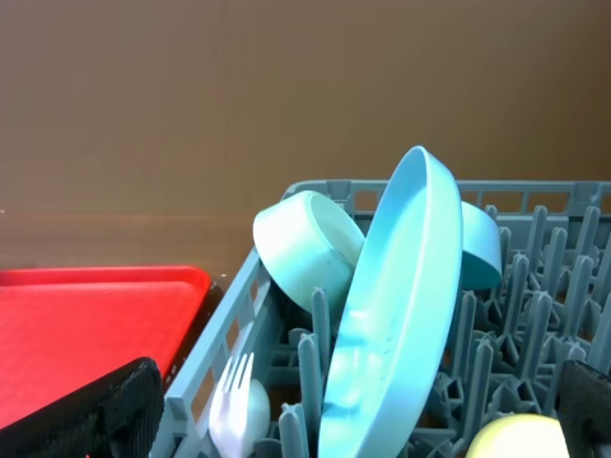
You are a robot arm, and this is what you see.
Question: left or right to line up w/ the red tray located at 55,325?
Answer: That's left.

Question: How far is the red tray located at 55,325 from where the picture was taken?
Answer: Around 0.405 m.

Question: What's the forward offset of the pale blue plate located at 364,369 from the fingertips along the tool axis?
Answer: It's 0.152 m.

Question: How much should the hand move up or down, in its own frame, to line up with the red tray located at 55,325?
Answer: For the arm to point straight at the red tray located at 55,325, its up/down shift in the tool frame is 0.185 m down.

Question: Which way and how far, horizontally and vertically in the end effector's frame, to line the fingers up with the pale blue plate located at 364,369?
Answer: Move 0.003 m to the right and 0.141 m down.

